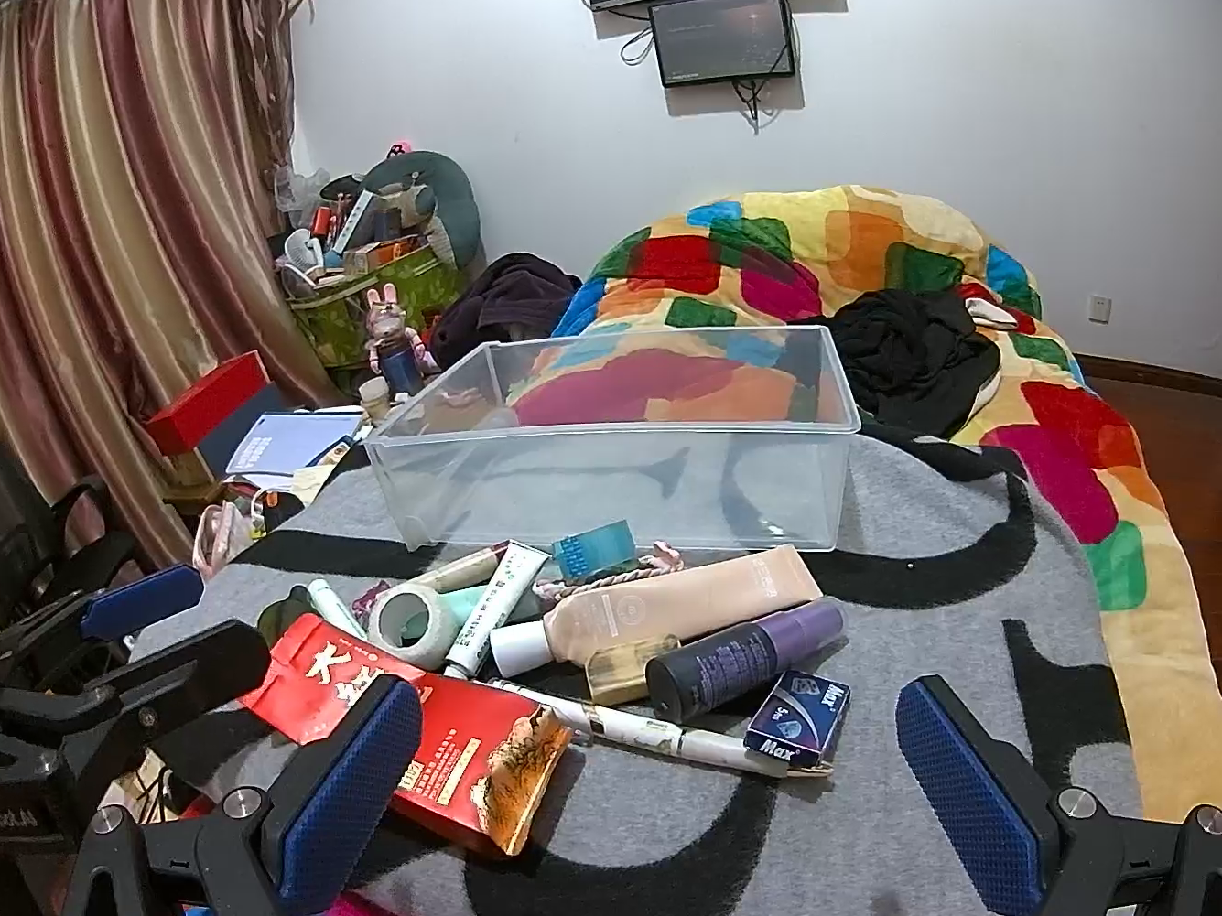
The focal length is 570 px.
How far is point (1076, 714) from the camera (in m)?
0.175
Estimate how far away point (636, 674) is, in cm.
21.6
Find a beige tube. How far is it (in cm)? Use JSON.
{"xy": [686, 598], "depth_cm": 24.4}
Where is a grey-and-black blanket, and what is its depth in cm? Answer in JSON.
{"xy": [850, 878], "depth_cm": 14.7}
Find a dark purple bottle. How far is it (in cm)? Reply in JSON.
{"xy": [740, 653], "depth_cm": 19.9}
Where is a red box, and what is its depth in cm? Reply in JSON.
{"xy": [210, 411], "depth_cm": 88.6}
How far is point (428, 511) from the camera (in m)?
0.311
